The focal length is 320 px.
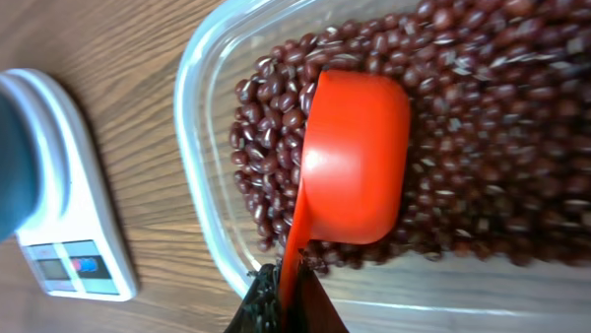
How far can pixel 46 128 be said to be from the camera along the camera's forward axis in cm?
24.5

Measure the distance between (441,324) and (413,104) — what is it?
0.12 m

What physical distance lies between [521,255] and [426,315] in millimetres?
78

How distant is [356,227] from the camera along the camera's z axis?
0.10m

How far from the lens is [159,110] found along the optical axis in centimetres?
22.9

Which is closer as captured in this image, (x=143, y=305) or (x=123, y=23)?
(x=123, y=23)

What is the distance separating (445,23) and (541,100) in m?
0.04

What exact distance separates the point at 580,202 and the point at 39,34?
39.0 cm

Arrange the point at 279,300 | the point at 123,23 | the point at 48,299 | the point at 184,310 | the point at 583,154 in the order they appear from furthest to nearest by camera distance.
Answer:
the point at 48,299
the point at 184,310
the point at 123,23
the point at 583,154
the point at 279,300

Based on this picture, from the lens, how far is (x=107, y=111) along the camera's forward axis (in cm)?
25.9

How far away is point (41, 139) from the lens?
242 mm

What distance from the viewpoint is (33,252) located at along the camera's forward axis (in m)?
0.33

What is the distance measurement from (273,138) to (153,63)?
14.4 cm

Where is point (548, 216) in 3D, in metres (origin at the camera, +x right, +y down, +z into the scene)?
(0.079, 0.015, 0.099)

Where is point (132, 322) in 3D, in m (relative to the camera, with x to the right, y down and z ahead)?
(-0.156, 0.150, 0.305)

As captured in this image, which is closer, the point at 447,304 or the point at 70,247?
the point at 447,304

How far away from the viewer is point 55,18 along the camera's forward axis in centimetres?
26.9

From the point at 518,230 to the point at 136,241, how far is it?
0.28m

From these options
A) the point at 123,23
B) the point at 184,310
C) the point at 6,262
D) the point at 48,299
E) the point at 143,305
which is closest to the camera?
the point at 123,23

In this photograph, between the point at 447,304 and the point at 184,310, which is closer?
the point at 447,304

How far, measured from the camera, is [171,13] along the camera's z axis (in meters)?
0.21

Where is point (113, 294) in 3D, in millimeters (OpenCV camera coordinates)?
(-161, 113, 281)

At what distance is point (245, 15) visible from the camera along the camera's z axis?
0.10 metres
